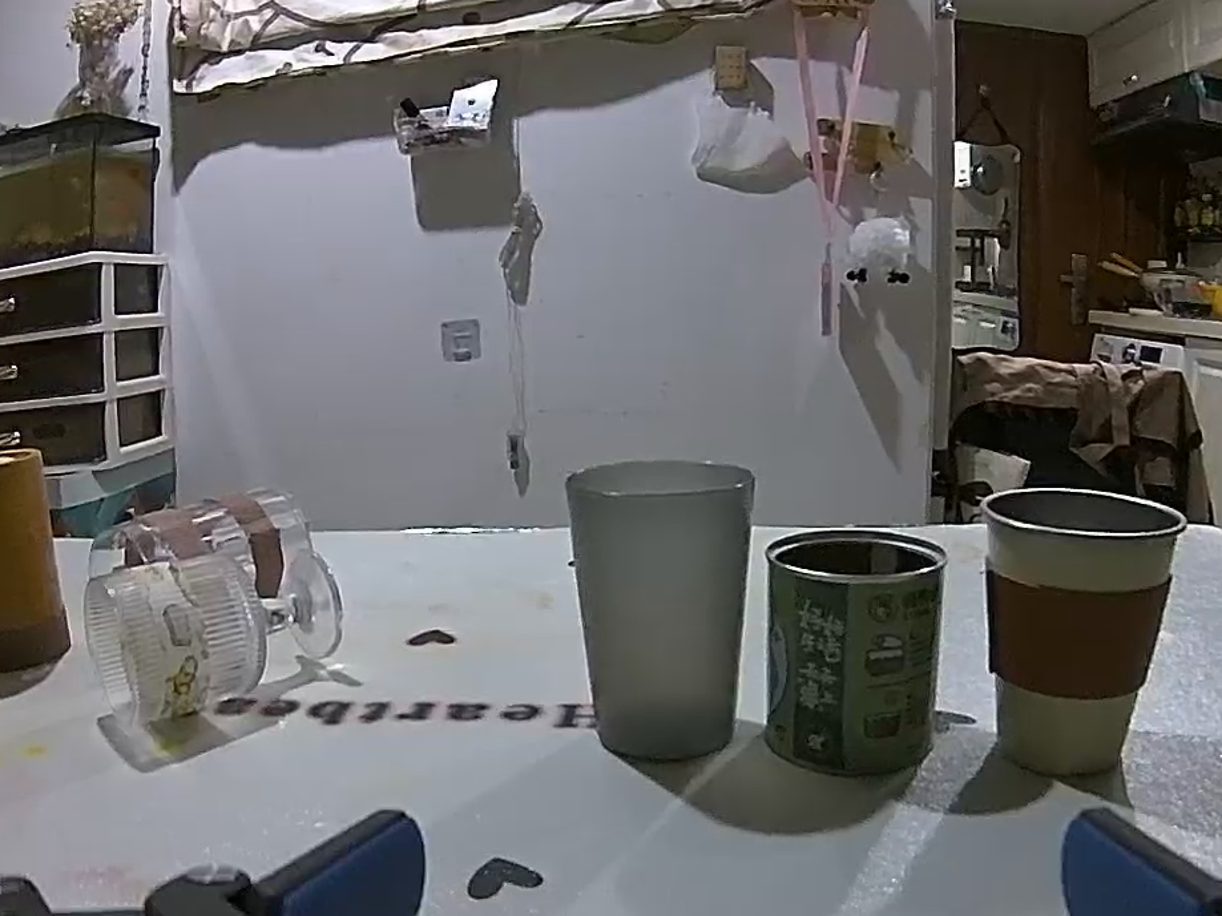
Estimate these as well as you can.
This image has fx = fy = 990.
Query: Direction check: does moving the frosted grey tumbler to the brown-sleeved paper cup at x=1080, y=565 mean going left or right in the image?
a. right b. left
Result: a
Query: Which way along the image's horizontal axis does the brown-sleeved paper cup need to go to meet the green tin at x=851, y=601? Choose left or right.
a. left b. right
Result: a
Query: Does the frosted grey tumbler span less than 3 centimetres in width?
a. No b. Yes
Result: a
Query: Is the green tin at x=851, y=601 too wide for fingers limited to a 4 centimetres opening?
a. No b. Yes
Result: b
